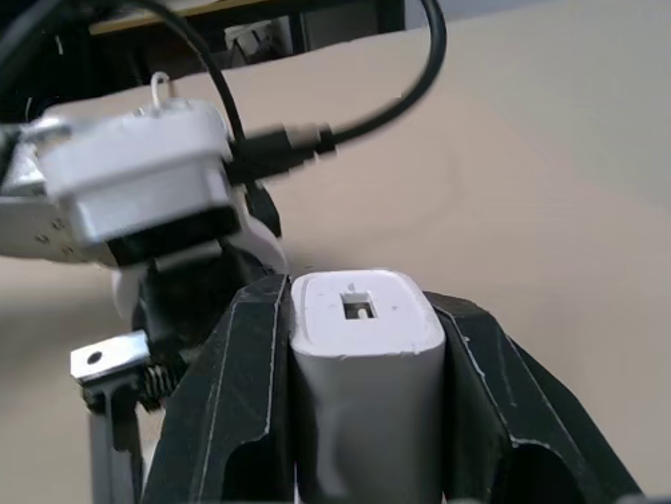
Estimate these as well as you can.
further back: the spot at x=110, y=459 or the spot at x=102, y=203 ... spot at x=110, y=459
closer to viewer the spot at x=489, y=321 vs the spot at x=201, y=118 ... spot at x=489, y=321
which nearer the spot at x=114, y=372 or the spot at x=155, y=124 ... spot at x=155, y=124
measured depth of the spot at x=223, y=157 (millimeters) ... 140
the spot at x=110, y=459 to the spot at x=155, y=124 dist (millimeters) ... 98
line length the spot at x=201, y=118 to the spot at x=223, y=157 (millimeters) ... 12
